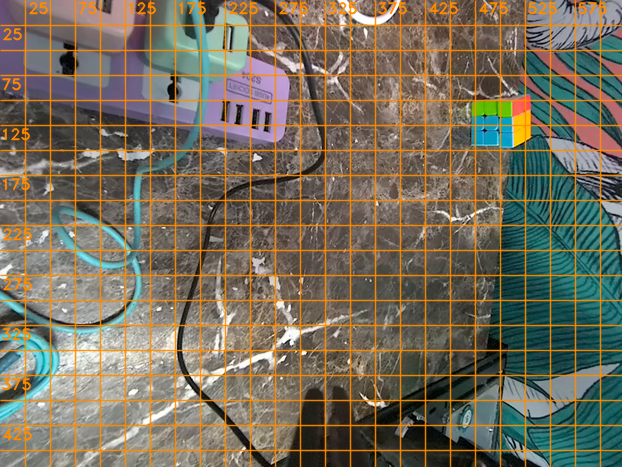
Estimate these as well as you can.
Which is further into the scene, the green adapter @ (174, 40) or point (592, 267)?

Point (592, 267).

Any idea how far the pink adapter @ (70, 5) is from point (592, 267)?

67.9 centimetres.

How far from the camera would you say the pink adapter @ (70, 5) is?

12.8 centimetres.

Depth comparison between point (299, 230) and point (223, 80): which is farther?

Point (299, 230).

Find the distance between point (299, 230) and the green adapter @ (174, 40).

18.0 centimetres.

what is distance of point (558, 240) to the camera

56.4 centimetres.

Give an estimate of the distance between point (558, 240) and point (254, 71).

57.6 centimetres.

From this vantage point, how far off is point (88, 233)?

21.1 centimetres.

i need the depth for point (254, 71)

22.4 centimetres.

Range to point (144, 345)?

24.2 centimetres.

